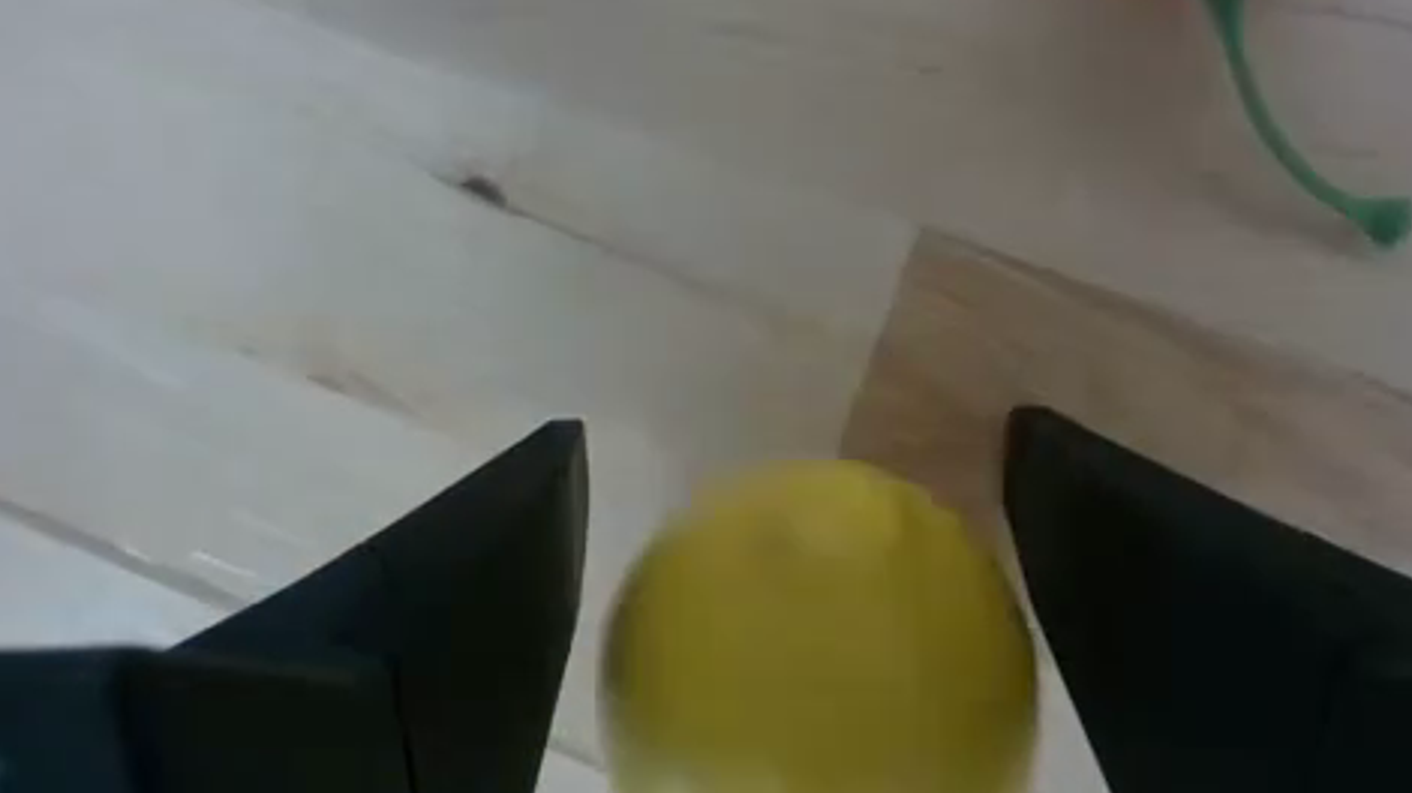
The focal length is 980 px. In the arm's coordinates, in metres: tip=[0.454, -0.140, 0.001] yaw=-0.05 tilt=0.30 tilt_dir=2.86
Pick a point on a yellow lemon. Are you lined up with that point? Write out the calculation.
Yellow lemon: at (818, 635)
Where the gripper would land: (790, 458)
Offset right in the picture: about 0.009 m
Offset up in the picture: about -0.001 m
Picture right, in the arm's axes = (cos(yaw), sin(yaw)) = (cos(-0.05), sin(-0.05)) = (0.999, -0.050)
Picture up, in the arm's axes = (-sin(yaw), cos(yaw)) = (0.050, 0.999)
Move = offset right * picture right + offset up * picture up = 0.009 * (0.999, -0.050) + (-0.001) * (0.050, 0.999) = (0.009, -0.001) m
New position = tip + move = (0.454, -0.140) + (0.009, -0.001) = (0.463, -0.141) m
Distance to move = sqrt(0.009^2 + (-0.001)^2) = 0.009 m
Lined up (within 0.02 m)? 0.009 < 0.02, so yes
